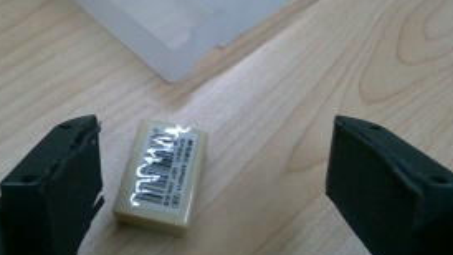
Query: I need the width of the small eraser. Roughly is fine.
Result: 2 cm
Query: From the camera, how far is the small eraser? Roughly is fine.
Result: 11 cm
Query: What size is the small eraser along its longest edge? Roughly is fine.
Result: 3 cm
